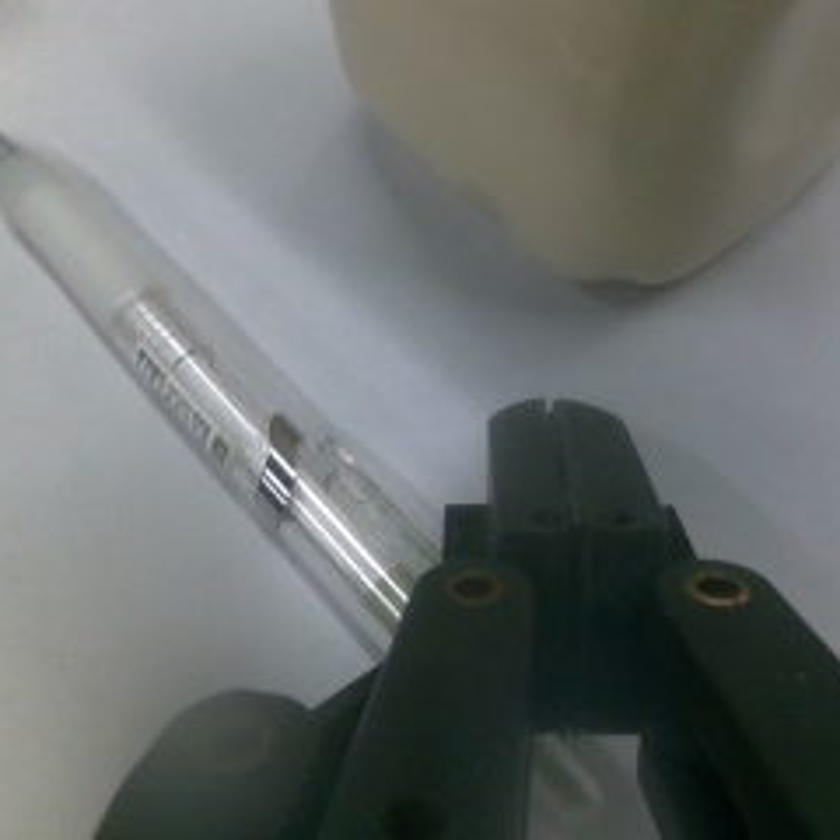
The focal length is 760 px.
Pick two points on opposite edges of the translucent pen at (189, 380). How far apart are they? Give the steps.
Real size ≈ 1.8 cm
Edges: (160, 407), (244, 333)
Size in pixels = √((244 − 160)² + (407 − 333)²) = 112 px
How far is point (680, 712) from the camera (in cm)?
6.5
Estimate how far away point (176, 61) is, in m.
0.152
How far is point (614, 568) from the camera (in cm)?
7.4
